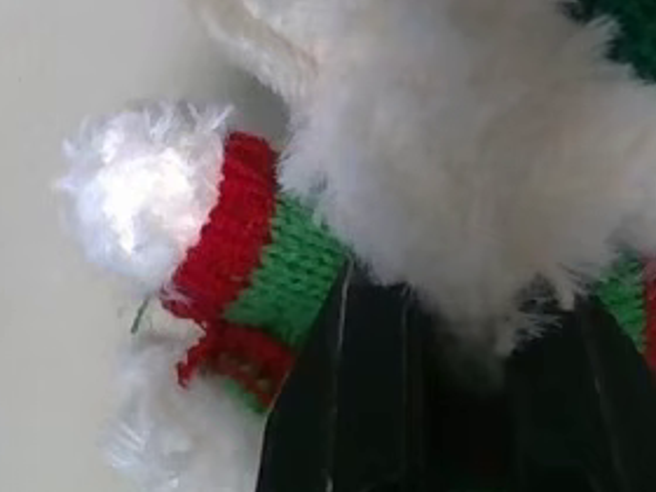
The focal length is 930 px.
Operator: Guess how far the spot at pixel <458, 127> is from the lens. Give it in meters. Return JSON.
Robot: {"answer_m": 0.085}
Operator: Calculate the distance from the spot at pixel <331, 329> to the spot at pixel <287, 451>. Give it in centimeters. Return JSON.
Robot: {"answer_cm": 1.5}
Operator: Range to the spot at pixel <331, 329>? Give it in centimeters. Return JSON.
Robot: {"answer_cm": 8.8}
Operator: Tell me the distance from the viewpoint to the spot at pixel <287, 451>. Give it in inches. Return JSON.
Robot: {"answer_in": 3.0}
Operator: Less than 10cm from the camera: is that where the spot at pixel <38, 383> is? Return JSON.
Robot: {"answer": false}
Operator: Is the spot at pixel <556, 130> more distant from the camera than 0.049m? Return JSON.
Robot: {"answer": true}
